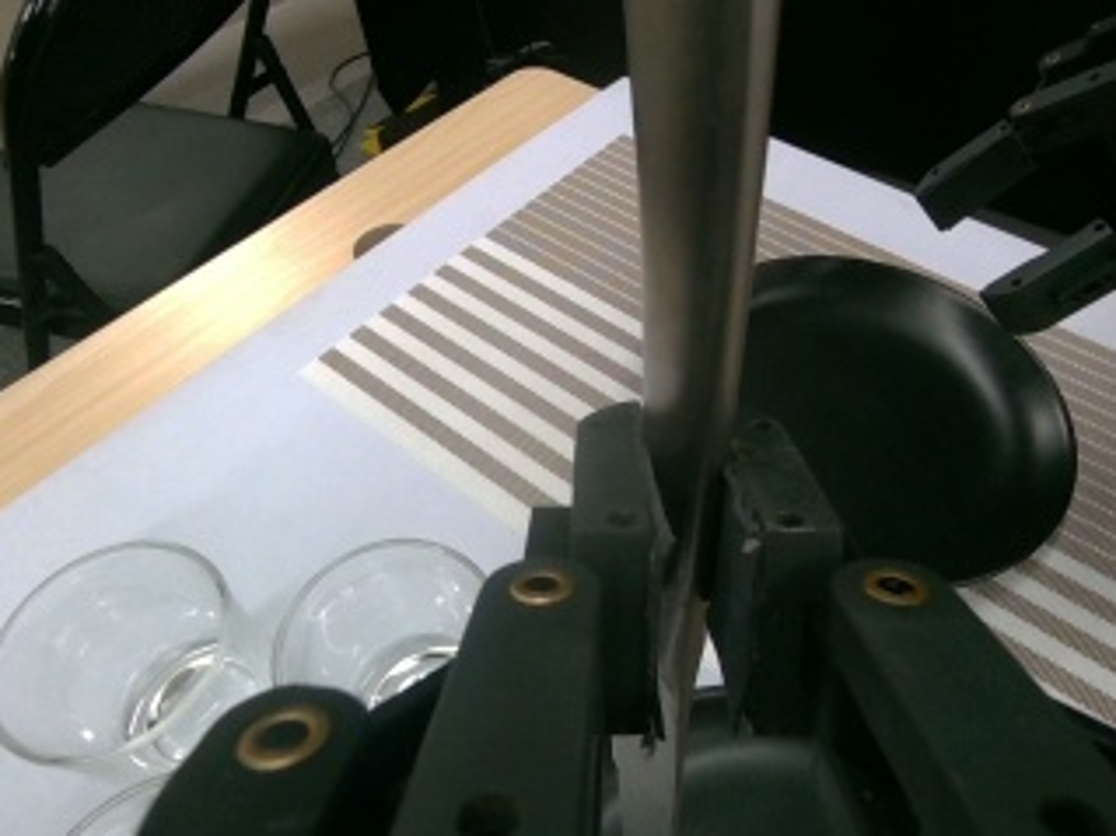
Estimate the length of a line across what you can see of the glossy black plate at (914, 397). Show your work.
Actual size ≈ 20.3 cm
Edges: (797, 260), (1023, 559)
Apparent size = √((1023 - 797)² + (559 - 260)²) = 375 px
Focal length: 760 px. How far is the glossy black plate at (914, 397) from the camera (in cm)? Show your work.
Depth = focal length × actual size / apparent size = 760 × 20.3 / 375 = 41.1 cm
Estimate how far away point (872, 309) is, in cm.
43.8
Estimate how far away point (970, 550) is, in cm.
34.2
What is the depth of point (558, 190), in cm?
52.2
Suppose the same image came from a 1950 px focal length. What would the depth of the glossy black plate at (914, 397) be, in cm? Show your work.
Depth = focal length × actual size / apparent size = 1950 × 20.3 / 375 = 105.6 cm
